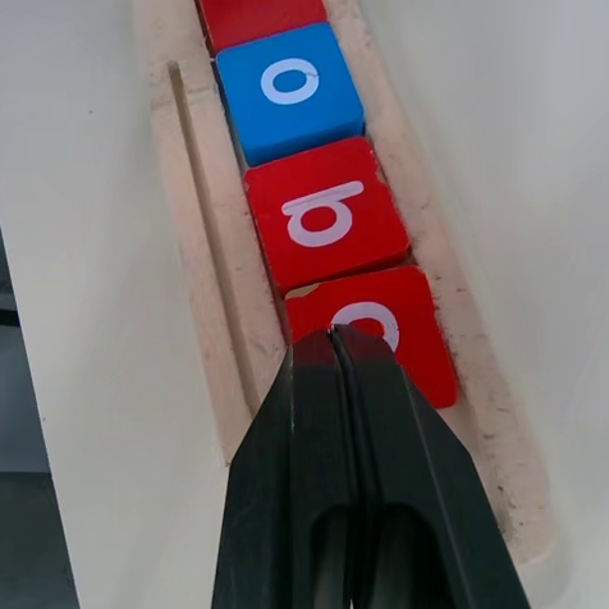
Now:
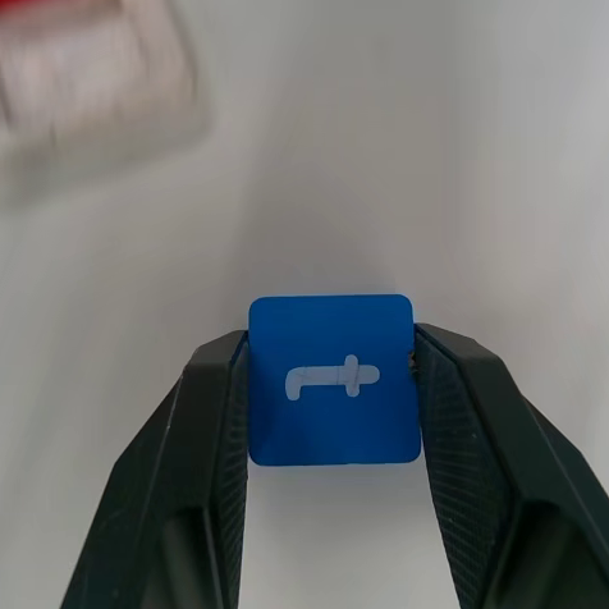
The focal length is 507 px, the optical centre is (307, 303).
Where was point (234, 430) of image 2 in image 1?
on the gripper
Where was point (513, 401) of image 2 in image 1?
on the gripper
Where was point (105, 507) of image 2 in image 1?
on the gripper
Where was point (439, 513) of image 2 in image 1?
on the gripper
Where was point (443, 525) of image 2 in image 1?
on the gripper
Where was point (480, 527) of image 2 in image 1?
on the gripper
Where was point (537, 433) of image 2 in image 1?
on the gripper
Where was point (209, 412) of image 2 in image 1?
on the gripper
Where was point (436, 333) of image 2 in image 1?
on the gripper
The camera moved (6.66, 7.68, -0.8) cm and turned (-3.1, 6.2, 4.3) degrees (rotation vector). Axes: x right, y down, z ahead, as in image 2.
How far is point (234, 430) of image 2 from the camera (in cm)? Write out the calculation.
In image 1: it moves with the camera, so can't triangulate
Depth ~ 7.2 cm
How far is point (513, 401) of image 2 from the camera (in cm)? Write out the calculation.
In image 1: it moves with the camera, so can't triangulate
Depth ~ 6.7 cm
